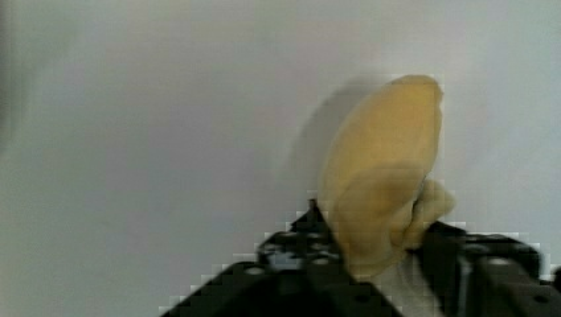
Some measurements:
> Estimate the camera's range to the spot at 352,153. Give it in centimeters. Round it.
Approx. 15cm.
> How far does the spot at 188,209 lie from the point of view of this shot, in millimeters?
Approx. 161mm.
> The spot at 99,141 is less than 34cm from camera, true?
Yep.
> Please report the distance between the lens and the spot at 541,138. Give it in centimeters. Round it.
Approx. 16cm.
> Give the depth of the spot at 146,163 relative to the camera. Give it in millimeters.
Approx. 162mm.
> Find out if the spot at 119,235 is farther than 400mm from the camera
Nope.
